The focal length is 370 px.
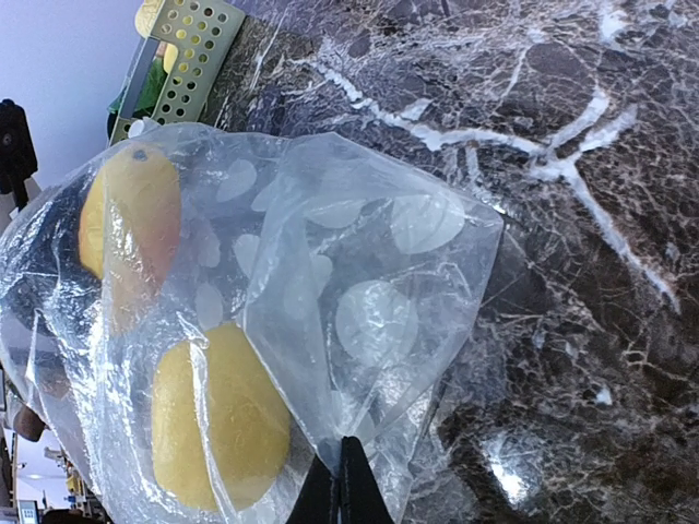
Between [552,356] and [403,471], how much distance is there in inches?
2.36

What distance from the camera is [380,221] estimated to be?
0.12m

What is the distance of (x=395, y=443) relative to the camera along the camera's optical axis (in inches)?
4.26

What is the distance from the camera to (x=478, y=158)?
0.342 feet

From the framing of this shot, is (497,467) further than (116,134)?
No

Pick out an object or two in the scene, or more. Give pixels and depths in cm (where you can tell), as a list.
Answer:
- orange-yellow toy fruit (132,223)
- pale green slotted basket (203,38): 29.5 cm

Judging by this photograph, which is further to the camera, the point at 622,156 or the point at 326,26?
the point at 326,26

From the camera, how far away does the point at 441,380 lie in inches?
4.09

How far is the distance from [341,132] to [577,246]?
0.363 feet

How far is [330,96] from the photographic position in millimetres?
169

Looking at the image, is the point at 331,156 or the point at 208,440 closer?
the point at 208,440

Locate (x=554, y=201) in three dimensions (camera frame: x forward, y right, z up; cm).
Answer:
(8.5, 5.5, 1.6)

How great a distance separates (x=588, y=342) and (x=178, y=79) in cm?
37.7

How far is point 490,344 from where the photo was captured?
0.308 ft

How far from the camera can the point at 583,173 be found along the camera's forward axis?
0.08 meters

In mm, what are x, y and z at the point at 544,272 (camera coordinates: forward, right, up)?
(85, 52, -2)

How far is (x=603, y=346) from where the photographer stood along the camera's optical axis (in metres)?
0.07

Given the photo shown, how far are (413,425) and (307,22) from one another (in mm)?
228
